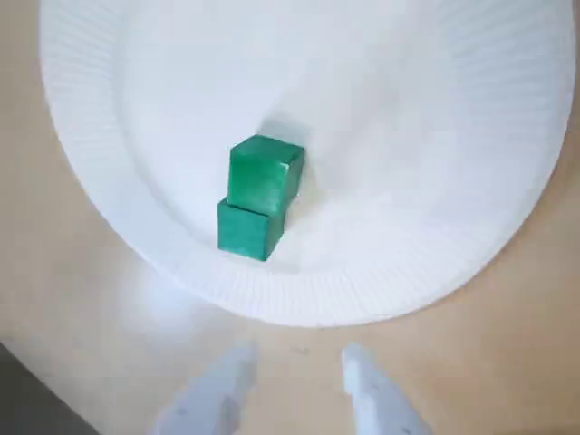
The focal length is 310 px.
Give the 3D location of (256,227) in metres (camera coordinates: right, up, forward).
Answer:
(-0.003, 0.004, 0.122)

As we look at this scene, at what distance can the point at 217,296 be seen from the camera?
169 millimetres

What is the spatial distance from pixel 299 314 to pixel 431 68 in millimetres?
115

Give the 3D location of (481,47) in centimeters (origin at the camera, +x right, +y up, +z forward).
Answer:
(6.6, 5.8, 9.5)

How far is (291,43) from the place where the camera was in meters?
0.11

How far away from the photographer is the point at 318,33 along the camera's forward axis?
0.10 meters

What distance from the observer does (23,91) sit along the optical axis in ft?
0.48

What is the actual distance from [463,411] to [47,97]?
25.4 cm

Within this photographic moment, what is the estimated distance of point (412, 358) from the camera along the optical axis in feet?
0.52

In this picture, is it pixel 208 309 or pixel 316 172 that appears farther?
pixel 208 309

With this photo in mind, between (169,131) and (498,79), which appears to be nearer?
(498,79)

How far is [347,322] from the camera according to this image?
0.15 meters

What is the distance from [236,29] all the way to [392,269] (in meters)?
0.11

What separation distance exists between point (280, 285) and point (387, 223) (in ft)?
0.20

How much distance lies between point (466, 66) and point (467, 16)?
0.55 inches

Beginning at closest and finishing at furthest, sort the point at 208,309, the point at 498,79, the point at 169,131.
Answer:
the point at 498,79
the point at 169,131
the point at 208,309

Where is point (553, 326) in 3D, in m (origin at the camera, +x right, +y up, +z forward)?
(0.123, -0.038, 0.132)

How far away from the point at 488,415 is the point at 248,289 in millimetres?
141

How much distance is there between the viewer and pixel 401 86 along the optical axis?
10.5 cm

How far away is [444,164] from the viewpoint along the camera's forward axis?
0.11 m

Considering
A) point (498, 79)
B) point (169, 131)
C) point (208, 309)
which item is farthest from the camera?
point (208, 309)

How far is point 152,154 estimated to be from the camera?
0.471 feet
